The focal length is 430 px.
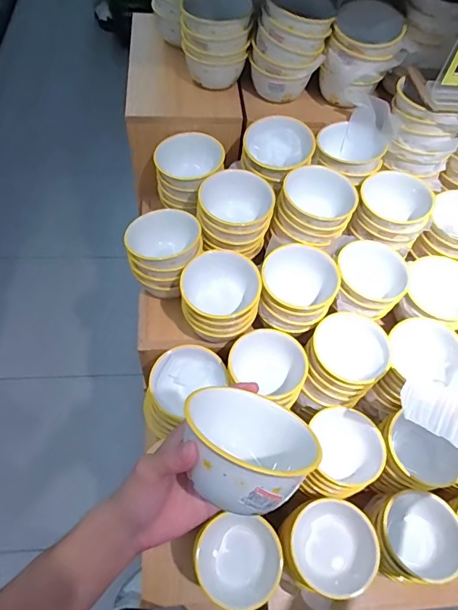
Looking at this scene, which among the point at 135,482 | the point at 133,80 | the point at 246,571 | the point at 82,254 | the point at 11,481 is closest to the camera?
the point at 135,482

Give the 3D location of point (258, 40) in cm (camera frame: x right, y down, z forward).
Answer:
(4.8, -43.4, 69.8)

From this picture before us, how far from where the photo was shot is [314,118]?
777 mm

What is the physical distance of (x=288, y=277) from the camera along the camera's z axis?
665mm

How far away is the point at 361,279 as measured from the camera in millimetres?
700

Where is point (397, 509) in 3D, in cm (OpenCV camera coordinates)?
(26.4, 32.0, 66.6)

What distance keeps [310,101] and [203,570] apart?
0.790 meters

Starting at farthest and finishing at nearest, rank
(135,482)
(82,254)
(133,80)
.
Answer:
(82,254) > (133,80) > (135,482)

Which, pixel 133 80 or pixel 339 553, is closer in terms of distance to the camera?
pixel 339 553

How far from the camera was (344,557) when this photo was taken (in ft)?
2.007

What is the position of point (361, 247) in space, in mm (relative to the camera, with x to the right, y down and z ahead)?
(213, -92, 682)

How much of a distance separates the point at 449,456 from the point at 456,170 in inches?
19.00

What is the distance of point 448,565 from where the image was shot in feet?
2.029

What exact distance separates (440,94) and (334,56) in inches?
7.09

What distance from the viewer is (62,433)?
5.286 feet

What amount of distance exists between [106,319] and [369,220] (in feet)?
4.874

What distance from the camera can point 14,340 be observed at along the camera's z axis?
6.125ft

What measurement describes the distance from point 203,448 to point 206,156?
0.574 meters

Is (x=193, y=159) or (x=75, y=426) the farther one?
(x=75, y=426)

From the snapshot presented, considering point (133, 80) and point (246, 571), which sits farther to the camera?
point (133, 80)

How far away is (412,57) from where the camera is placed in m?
0.710

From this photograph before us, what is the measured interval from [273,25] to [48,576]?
777 mm

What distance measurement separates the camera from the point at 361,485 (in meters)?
0.643
